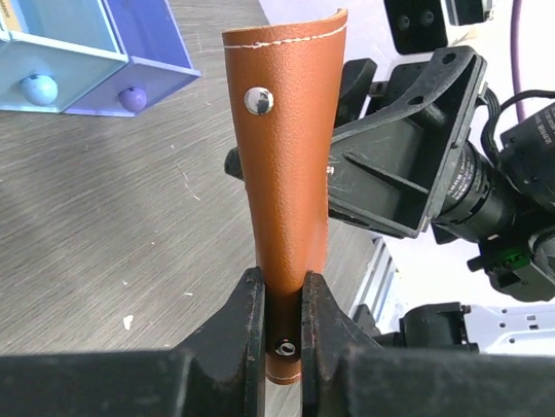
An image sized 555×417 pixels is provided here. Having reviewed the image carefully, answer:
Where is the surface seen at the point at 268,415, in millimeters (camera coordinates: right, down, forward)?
(-8, 187, 395)

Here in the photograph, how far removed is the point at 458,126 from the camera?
0.220m

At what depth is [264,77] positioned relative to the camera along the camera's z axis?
0.103m

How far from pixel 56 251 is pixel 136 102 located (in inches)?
4.78

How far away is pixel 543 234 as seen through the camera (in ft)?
0.992

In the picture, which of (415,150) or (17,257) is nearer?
(415,150)

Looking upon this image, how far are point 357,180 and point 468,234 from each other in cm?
14.1

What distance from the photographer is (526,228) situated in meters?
0.305

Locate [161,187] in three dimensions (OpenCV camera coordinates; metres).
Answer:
(-0.099, -0.017, 0.384)

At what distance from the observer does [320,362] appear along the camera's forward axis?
0.232ft

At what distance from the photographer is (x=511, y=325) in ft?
1.498

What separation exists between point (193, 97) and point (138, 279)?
0.725ft

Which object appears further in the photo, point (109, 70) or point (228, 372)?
point (109, 70)

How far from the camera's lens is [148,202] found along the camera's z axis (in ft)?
1.194

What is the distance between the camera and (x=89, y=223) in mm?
310

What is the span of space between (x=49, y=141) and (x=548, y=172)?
322 mm

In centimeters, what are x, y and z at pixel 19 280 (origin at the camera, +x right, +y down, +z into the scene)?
(-14.9, 4.2, 25.7)

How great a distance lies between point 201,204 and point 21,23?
0.641 feet

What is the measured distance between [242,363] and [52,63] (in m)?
0.243

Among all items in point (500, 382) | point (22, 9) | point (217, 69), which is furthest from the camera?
point (217, 69)

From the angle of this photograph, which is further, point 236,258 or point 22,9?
point 236,258

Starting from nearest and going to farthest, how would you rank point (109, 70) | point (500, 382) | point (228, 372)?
1. point (500, 382)
2. point (228, 372)
3. point (109, 70)

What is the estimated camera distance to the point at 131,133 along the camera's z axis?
1.231 ft
